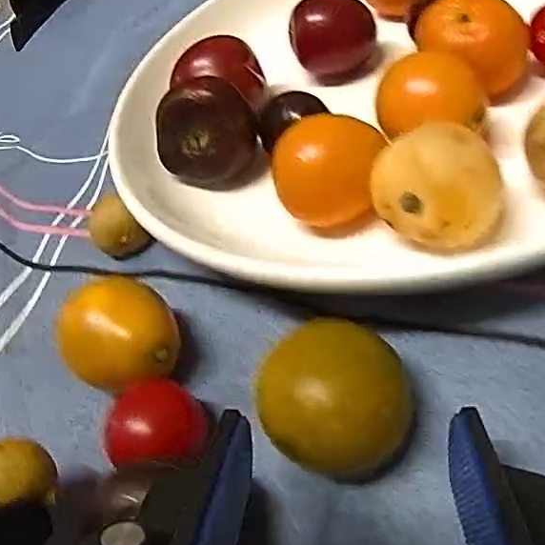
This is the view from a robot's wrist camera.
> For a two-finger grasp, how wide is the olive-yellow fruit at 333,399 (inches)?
About 1.6 in.
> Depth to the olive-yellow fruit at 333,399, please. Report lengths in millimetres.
About 130 mm.
